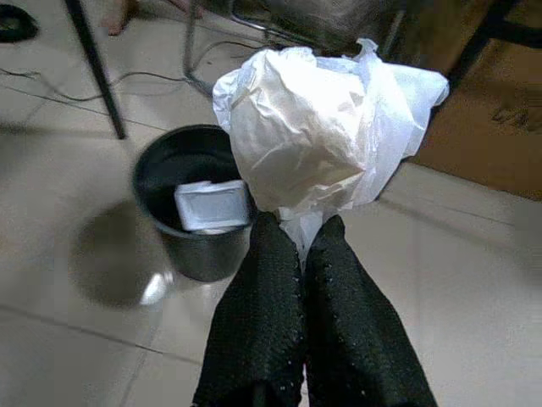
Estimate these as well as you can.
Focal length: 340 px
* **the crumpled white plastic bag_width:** 2 in
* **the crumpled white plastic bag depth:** 3 in
